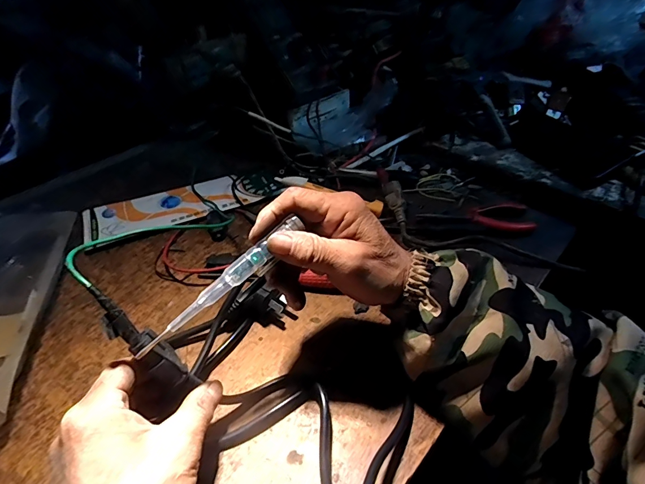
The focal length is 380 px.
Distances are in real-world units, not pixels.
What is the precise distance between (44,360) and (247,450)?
216 mm

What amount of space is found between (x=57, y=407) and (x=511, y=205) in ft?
1.743

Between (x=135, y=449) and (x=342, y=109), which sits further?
(x=342, y=109)

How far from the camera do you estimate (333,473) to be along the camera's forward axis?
285mm

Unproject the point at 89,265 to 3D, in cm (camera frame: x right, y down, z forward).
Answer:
(-26.1, 2.6, 44.3)

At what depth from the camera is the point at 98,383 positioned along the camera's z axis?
0.254 metres

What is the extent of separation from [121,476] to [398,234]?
350mm

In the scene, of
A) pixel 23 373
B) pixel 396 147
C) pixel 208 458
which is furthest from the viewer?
pixel 396 147

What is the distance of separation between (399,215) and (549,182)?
21.5 cm

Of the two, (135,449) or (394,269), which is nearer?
(135,449)

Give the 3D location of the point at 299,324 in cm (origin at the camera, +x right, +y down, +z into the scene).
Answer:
(-2.2, 8.3, 38.3)

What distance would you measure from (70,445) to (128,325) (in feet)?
0.237

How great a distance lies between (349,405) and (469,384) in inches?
4.02

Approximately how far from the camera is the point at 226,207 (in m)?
0.515

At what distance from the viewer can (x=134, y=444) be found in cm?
22.9

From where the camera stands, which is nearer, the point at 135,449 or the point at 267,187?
the point at 135,449

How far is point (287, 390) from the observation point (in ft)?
1.090

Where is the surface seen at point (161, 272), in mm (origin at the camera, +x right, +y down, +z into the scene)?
(-181, 34, 440)

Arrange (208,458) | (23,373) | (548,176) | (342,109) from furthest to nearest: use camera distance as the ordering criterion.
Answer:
(342,109) → (548,176) → (23,373) → (208,458)

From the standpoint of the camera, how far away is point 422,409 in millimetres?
316

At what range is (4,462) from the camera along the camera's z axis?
11.99 inches

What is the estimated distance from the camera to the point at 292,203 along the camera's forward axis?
277 mm

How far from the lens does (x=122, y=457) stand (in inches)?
8.75
